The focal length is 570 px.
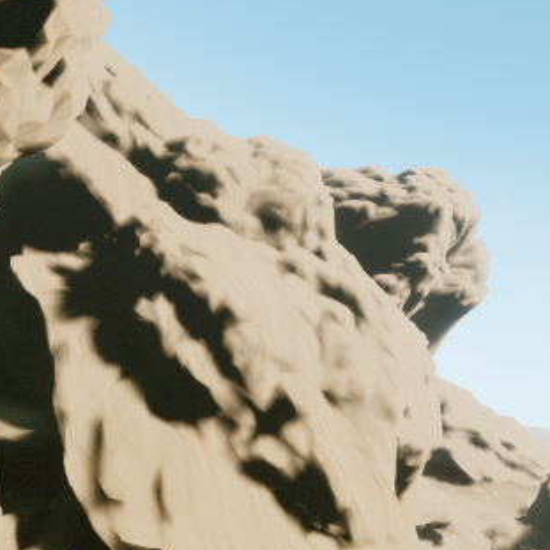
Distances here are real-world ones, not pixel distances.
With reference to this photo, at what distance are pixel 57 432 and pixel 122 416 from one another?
2.72 meters

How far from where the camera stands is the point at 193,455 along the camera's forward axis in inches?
1012

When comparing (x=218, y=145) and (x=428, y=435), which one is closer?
(x=428, y=435)

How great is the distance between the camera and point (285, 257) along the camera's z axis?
126 ft

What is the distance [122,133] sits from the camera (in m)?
41.8

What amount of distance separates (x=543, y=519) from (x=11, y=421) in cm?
6778

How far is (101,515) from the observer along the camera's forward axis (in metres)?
22.1

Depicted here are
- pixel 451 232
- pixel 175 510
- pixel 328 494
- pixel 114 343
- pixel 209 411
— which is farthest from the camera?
pixel 451 232

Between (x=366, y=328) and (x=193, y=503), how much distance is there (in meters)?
15.8

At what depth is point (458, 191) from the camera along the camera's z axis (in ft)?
207

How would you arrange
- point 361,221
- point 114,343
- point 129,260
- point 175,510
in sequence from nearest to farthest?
1. point 175,510
2. point 114,343
3. point 129,260
4. point 361,221

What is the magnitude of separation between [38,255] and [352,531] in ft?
72.3

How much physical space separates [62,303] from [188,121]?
25.9 meters

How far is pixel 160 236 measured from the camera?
112 feet

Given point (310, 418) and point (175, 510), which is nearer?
point (175, 510)

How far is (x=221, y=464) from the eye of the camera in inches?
1029

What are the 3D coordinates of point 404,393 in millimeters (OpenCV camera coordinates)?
(7603, 6963, 31821)

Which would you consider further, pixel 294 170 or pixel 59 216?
pixel 294 170

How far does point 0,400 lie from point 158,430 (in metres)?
8.54

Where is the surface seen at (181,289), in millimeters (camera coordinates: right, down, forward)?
(-4772, 970, 31934)

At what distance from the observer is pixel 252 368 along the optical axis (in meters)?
28.9

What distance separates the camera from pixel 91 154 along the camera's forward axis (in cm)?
3702

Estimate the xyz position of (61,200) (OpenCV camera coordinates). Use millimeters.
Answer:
(-11882, -3902, 36289)
